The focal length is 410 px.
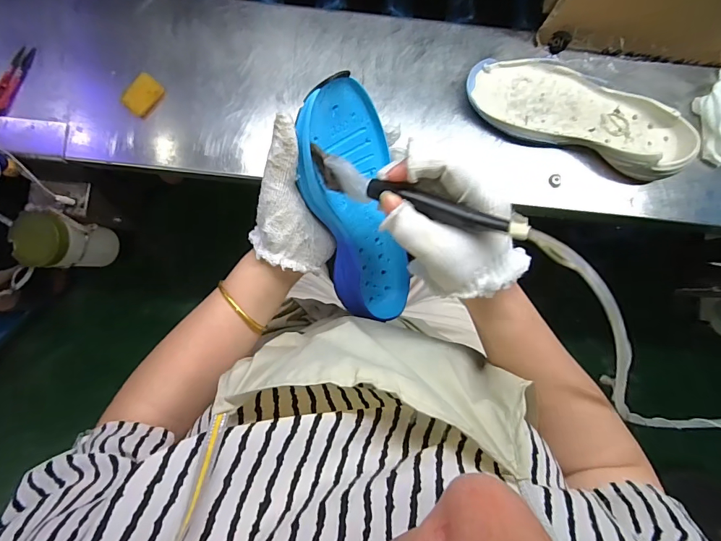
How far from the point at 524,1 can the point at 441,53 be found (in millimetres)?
183

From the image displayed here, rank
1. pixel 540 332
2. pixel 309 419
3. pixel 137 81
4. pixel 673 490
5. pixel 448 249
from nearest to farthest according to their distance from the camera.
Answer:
pixel 309 419 → pixel 448 249 → pixel 540 332 → pixel 137 81 → pixel 673 490

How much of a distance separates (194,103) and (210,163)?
8.5 cm

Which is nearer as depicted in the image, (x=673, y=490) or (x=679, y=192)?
(x=679, y=192)

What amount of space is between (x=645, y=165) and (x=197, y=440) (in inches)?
22.15

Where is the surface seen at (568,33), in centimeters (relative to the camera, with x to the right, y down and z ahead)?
(26.5, -30.3, 52.0)

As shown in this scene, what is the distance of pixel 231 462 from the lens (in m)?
0.221

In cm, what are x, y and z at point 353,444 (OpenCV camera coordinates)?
(-0.5, 10.4, 24.8)

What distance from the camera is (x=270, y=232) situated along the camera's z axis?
0.320 meters

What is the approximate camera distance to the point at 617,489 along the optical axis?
0.294 metres

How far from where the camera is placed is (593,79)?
0.521 metres

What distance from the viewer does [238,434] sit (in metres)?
0.230

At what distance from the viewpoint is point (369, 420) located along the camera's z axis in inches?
9.92

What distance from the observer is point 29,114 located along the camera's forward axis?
0.517 meters

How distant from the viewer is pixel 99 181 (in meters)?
0.587

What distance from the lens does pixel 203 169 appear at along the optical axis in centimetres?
53.1

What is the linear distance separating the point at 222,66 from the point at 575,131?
0.462 meters

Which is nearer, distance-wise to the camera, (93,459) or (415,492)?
(415,492)

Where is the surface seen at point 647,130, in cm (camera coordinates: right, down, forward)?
(36.5, -17.9, 52.6)

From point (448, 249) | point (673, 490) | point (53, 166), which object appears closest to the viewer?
point (448, 249)

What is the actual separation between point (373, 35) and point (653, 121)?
0.374m

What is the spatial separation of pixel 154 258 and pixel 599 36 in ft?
4.167

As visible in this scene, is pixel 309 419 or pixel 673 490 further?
pixel 673 490
